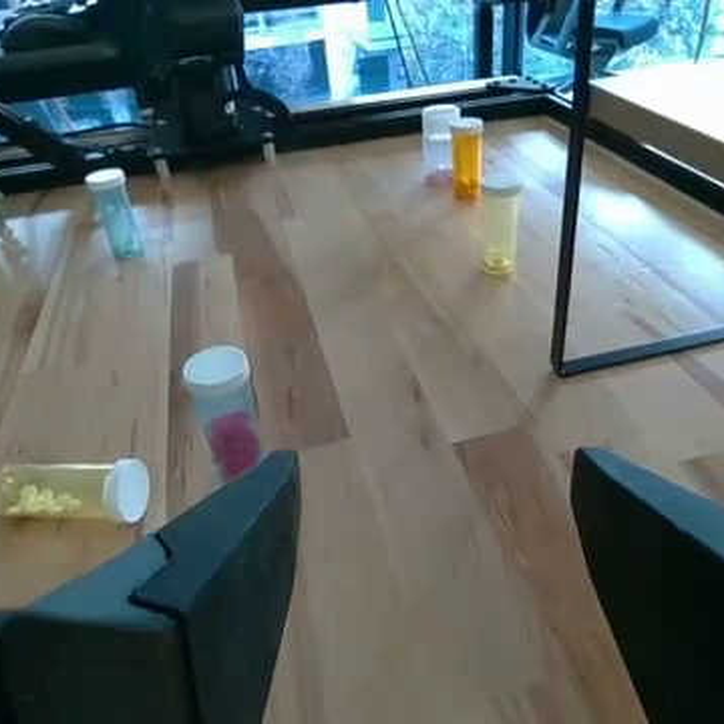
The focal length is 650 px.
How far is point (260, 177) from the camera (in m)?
0.62
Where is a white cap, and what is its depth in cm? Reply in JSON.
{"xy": [127, 485], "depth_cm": 27.7}
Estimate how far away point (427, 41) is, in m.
3.15
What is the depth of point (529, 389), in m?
0.34
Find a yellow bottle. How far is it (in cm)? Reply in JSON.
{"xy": [467, 127], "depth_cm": 51.4}
